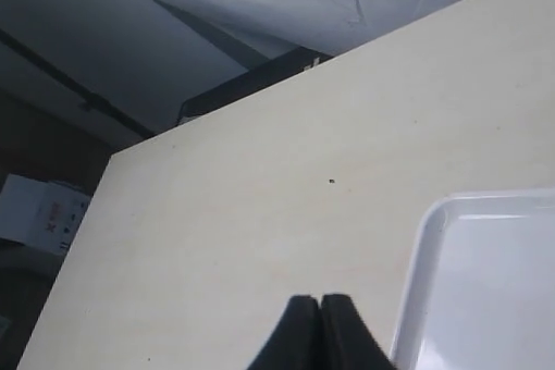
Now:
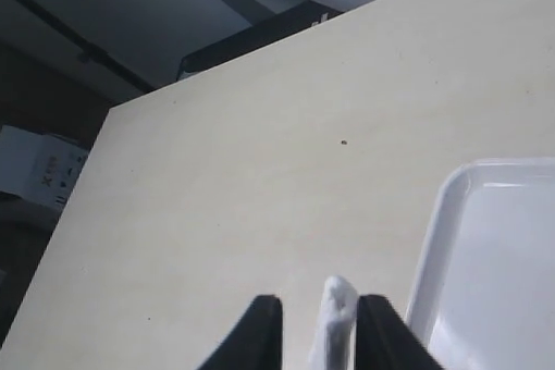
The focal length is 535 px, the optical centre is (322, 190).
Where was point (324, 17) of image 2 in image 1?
[316, 62]
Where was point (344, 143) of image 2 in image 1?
[332, 182]
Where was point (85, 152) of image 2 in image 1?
[87, 198]
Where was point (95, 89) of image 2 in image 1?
[97, 136]
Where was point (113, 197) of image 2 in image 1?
[114, 241]
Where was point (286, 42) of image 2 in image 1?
[277, 88]
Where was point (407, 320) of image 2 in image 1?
[393, 350]
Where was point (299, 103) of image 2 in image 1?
[290, 145]
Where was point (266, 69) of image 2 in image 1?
[258, 113]
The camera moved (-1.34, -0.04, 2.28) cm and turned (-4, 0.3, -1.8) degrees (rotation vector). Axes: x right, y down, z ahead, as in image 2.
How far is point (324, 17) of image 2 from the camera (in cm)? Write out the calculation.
Same point in image 1: (316, 62)
Lens distortion: small
With the camera's turn undone = (316, 62) rotated by (4, -0.3, 1.8) degrees = (318, 22)
Disparity in x = 318 - 324 = -6 px, too small to triangulate
Depth: about 103.1 cm
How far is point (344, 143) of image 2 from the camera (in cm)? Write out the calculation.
Same point in image 1: (332, 182)
Lens distortion: small
With the camera's turn undone = (332, 182) rotated by (4, -0.3, 1.8) degrees = (330, 145)
Disparity in x = 330 - 344 = -14 px
Pixels from centre = 330 - 322 = 8 px
Depth = (focal length * move right - pixels from centre * move ahead) / disparity = (535 * (-1.34) - 8 * 2.28) / (-14) = (-716.9 - 18.24) / (-14) = -735.14 / (-14) = 52.5 cm
